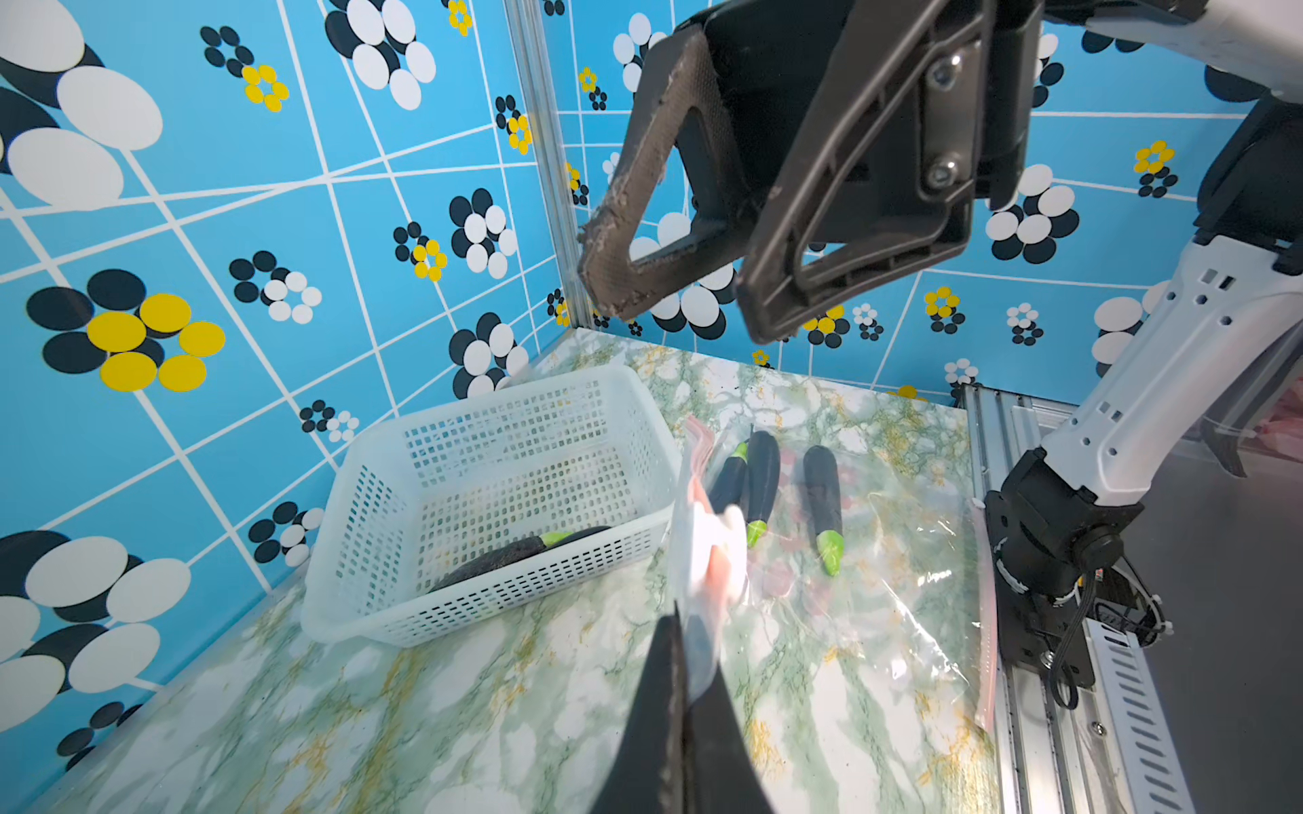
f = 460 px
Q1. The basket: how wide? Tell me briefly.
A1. Width-wise, the basket comes in at 0.258 m.

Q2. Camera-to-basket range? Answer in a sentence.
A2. Seen from the camera, the basket lies at a depth of 0.618 m.

